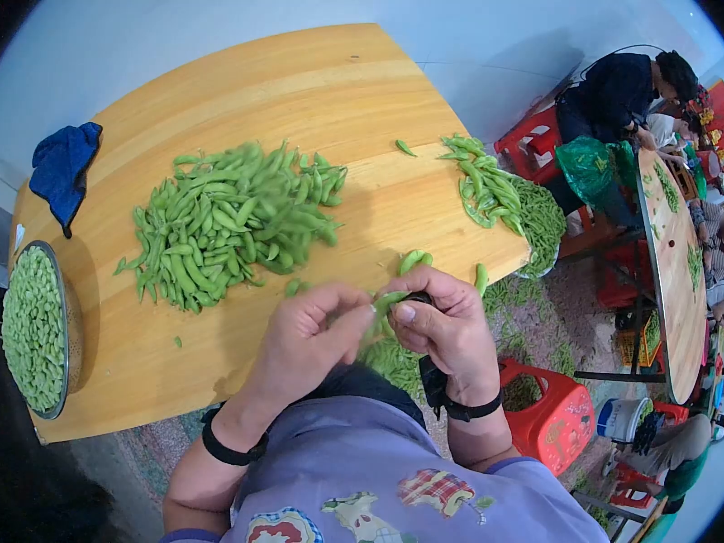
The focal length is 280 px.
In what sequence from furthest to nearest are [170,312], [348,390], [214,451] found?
1. [348,390]
2. [170,312]
3. [214,451]

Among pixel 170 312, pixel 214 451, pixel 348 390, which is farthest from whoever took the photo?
pixel 348 390

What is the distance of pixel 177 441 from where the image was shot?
196mm

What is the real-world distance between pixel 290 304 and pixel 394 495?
0.192m

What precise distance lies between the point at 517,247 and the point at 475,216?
0.260ft

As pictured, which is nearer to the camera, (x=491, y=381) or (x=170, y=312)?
(x=491, y=381)

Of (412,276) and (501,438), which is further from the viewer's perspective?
(501,438)

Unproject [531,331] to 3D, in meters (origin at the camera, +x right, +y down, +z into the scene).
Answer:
(0.802, 0.288, 1.126)

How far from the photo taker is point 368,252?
32.3 cm

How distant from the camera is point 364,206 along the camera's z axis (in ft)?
1.089

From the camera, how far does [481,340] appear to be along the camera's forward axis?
199mm

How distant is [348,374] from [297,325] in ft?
0.977

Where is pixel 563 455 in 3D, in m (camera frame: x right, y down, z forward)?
(0.648, 0.600, 0.573)

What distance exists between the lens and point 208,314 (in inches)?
11.00

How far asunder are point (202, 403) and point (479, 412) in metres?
0.307

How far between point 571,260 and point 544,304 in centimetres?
36.7

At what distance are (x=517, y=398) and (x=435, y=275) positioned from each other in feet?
3.848

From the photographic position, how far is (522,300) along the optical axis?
3.777 ft

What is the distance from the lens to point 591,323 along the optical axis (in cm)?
120.2

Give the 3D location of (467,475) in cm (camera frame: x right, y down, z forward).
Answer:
(10.3, 20.4, 20.8)

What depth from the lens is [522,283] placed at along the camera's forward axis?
1.170 m

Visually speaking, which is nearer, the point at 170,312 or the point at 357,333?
the point at 357,333

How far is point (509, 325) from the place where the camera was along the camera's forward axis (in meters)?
1.111
